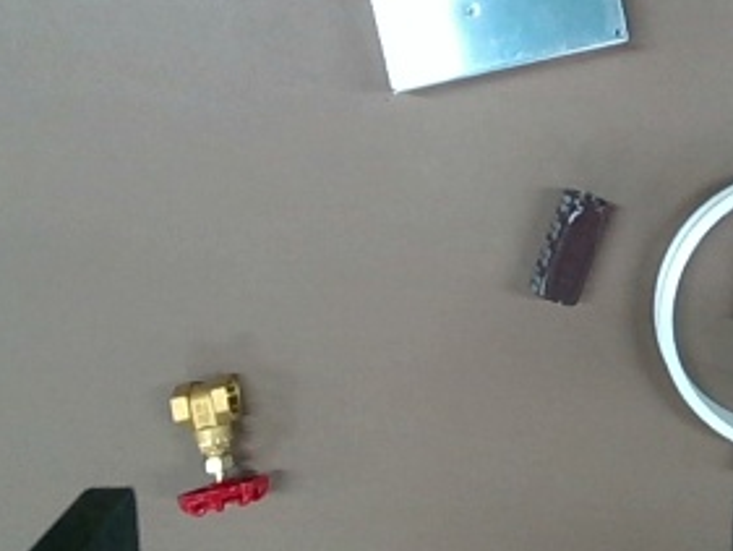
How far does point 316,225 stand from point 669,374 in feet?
0.739

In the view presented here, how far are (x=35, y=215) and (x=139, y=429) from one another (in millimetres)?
142

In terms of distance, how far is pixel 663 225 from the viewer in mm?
573

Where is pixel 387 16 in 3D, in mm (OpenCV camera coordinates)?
(11, -138, 533)

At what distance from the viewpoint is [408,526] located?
0.633 metres

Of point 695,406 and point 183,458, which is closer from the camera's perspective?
point 695,406

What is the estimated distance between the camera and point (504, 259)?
59.1cm

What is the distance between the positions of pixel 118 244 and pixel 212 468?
0.143 metres

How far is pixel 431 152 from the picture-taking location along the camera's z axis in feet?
1.917

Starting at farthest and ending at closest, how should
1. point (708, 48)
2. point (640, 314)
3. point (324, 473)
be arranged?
point (324, 473), point (640, 314), point (708, 48)

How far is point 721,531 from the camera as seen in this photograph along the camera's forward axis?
1.987 ft

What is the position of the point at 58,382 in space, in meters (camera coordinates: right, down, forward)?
(-0.182, 0.062, 0.644)

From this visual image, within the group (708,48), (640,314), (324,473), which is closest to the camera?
(708,48)

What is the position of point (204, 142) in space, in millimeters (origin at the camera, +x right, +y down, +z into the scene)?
(-93, -78, 601)

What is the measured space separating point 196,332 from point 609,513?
0.269 meters

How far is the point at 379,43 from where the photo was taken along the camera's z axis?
1.886 feet

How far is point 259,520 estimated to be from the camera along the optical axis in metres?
0.645

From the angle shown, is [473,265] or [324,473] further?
[324,473]

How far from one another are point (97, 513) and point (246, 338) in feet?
1.552

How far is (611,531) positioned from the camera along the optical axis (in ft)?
2.019

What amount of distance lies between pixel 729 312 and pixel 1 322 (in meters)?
0.433

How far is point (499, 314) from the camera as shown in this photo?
59.8 centimetres

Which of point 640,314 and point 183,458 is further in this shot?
point 183,458
